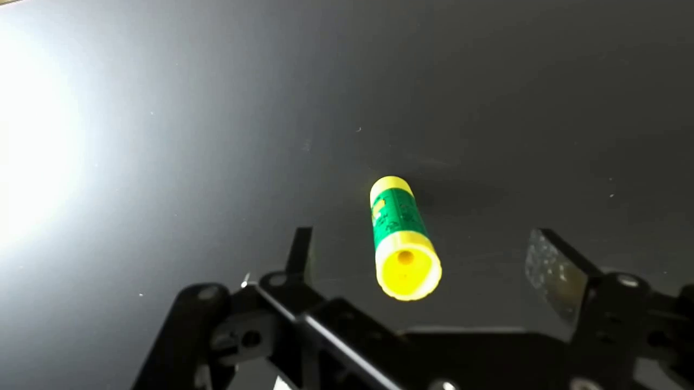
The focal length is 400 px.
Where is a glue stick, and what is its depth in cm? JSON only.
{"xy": [408, 263], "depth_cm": 21.5}
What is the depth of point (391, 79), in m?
0.271
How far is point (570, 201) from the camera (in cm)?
29.8
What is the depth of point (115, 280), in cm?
33.1
